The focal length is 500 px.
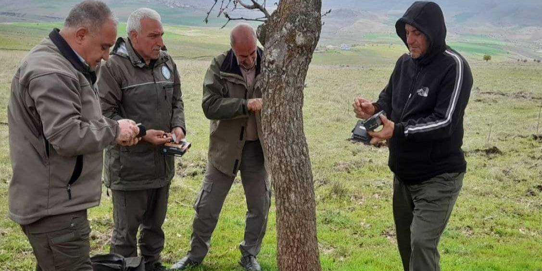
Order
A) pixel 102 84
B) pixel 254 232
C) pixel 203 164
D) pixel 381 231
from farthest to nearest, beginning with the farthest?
pixel 203 164 → pixel 381 231 → pixel 254 232 → pixel 102 84

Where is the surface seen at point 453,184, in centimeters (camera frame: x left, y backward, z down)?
(-150, -404, 40)

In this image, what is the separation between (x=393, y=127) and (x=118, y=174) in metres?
2.62

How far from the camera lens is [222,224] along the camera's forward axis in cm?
731

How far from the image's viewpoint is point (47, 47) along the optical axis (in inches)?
131

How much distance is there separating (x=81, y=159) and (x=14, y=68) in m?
27.1

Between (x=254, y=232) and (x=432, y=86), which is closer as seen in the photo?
(x=432, y=86)

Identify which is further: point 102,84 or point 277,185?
point 102,84

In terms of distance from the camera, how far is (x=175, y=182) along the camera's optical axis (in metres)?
9.53

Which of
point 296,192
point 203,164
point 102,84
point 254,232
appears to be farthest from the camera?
point 203,164

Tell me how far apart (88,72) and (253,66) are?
221 centimetres

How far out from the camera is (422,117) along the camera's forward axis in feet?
13.3

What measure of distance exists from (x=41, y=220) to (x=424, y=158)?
9.41 ft

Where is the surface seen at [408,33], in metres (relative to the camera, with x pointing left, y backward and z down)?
(-1.14, -4.09, -0.85)

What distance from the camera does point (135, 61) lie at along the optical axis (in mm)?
4729

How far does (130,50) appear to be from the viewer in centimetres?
474

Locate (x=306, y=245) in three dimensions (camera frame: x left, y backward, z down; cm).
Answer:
(-28, -400, 89)

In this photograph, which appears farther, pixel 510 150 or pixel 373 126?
pixel 510 150

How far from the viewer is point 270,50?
3754 millimetres

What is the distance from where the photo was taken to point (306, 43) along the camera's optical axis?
3.66 meters

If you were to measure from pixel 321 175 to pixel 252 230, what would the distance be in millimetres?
4875

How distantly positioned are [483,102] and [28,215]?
22.2 metres

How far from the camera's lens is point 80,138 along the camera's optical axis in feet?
10.3
